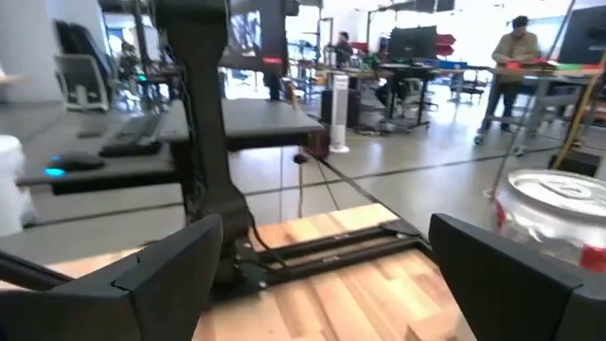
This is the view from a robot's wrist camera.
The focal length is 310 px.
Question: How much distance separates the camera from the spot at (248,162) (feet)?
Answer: ~11.5ft

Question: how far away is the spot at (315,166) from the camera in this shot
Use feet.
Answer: ~11.2ft

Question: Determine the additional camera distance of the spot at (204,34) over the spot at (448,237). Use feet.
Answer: ~0.8ft

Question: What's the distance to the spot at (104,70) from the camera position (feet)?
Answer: ~13.3ft

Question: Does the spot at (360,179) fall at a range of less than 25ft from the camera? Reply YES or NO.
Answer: YES

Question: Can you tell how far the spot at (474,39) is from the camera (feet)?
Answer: ~14.9ft

